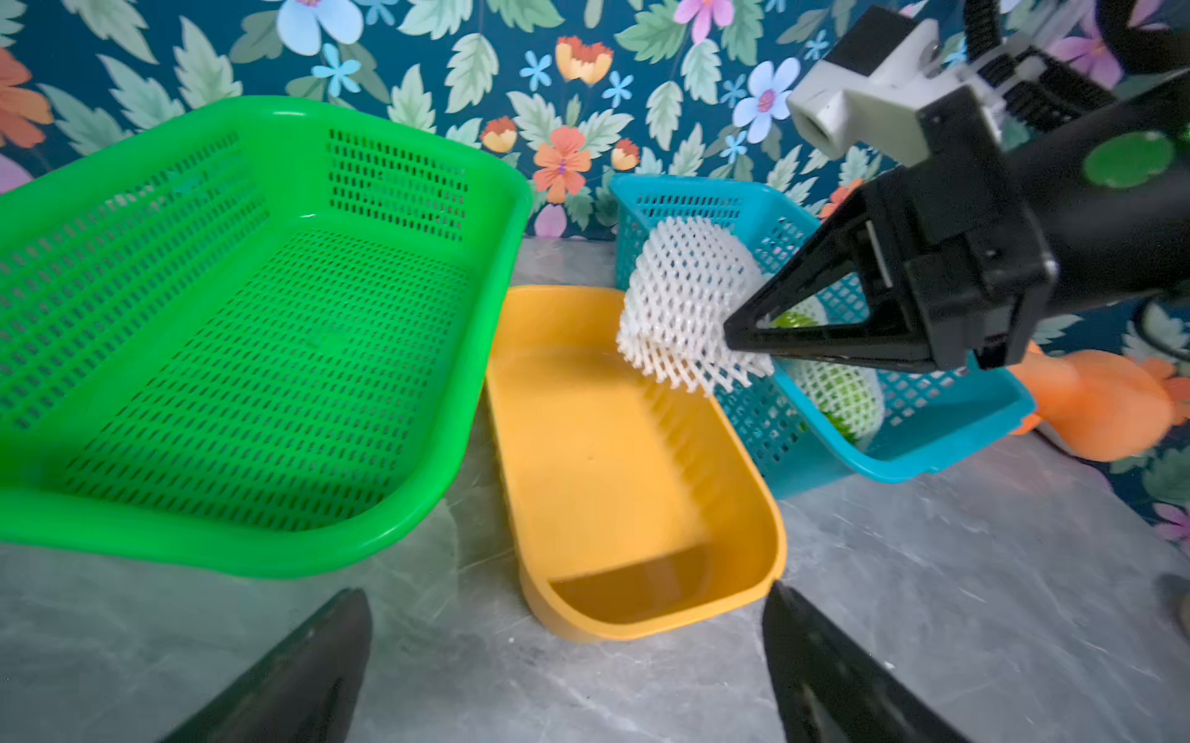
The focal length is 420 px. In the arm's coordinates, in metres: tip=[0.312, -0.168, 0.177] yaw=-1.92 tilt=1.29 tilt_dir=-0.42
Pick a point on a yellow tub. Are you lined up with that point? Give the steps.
Yellow tub: pixel (642, 509)
Spot straight below the gripper: (492, 734)
Offset right in the image ≈ 0.091 m
Offset up in the image ≈ 0.124 m
Image right, in the arm's axes = (cos(yaw), sin(yaw)) = (cos(-1.92), sin(-1.92)) = (-0.342, -0.940)
Image up, in the arm's axes = (-sin(yaw), cos(yaw)) = (0.940, -0.342)
Move = offset right · image right + offset up · image up = 0.091 · (-0.342, -0.940) + 0.124 · (0.940, -0.342) = (0.085, -0.128) m
Goal = tip + move = (0.312, -0.168) + (0.085, -0.128) = (0.397, -0.296) m
Distance to move = √(0.085² + (-0.128)²) = 0.154 m
Lined up (within 0.02 m)? 0.154 ≥ 0.02, so no
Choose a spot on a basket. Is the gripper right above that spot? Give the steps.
Basket: pixel (254, 274)
Spot straight below the gripper: (492, 734)
Offset right in the image ≈ -0.248 m
Offset up in the image ≈ 0.282 m
Image right, in the arm's axes = (cos(yaw), sin(yaw)) = (cos(-1.92), sin(-1.92)) = (-0.342, -0.940)
Image up, in the arm's axes = (-sin(yaw), cos(yaw)) = (0.940, -0.342)
Move = offset right · image right + offset up · image up = -0.248 · (-0.342, -0.940) + 0.282 · (0.940, -0.342) = (0.350, 0.137) m
Goal = tip + move = (0.312, -0.168) + (0.350, 0.137) = (0.662, -0.031) m
Distance to move = √(0.350² + 0.137²) = 0.376 m
Lined up (within 0.02 m)? 0.376 ≥ 0.02, so no
